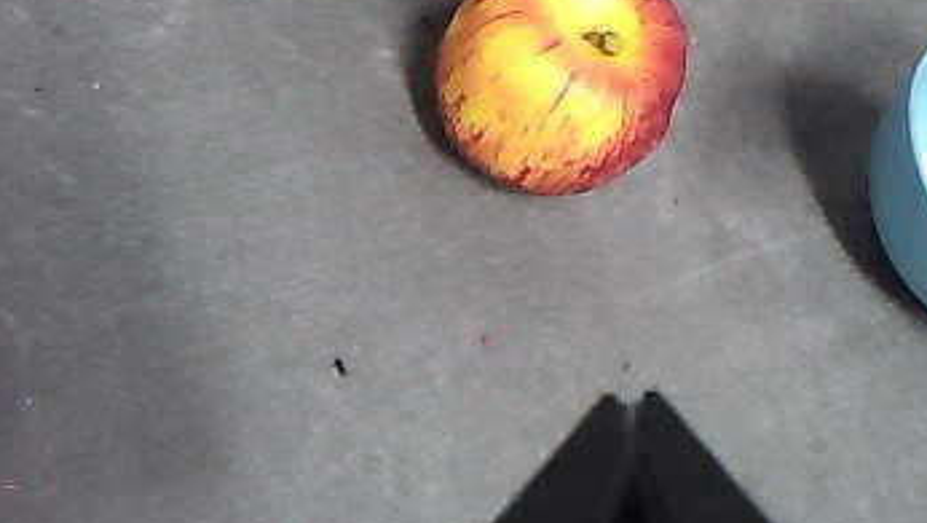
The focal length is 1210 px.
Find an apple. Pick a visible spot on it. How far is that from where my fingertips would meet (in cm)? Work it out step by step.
Where the fingertips would meet: at (643, 425), depth ≈ 12.3 cm
Apple: at (563, 49), depth ≈ 34.7 cm
Forward = object depth - fingertip depth = 34.7 - 12.3 = 22.4 cm
Right of the fingertips ≈ -2.1 cm
Down from the fingertips ≈ -5.4 cm
Total distance = √(forward² + right² + down²) = √(22.4² + (-2.1)² + (-5.4)²) = 23.1 cm
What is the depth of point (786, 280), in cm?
42.6
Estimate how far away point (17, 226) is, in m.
0.32
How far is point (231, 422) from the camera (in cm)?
31.8
